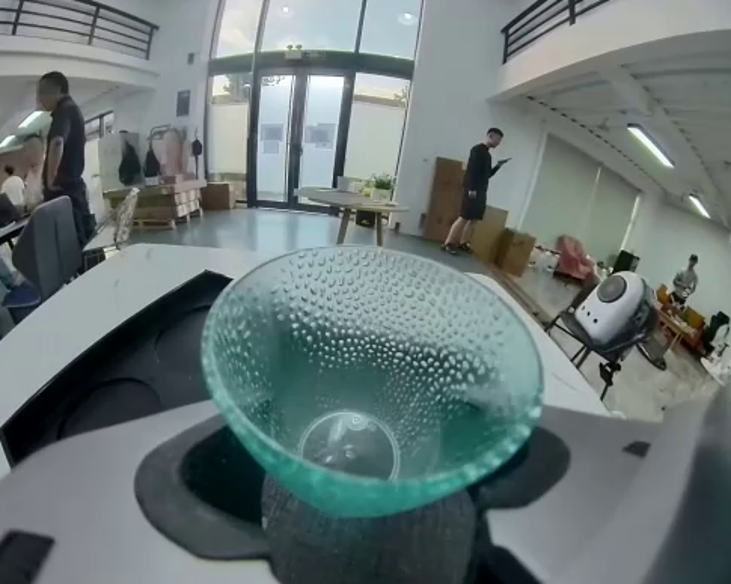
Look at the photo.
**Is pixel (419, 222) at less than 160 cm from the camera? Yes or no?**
No

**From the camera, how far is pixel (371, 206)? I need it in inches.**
43.1 in

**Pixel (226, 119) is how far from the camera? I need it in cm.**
282.3 cm

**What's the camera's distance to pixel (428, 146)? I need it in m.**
2.998 m

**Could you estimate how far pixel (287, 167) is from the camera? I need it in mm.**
3320 mm

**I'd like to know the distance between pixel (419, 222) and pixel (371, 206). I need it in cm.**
263.9 cm

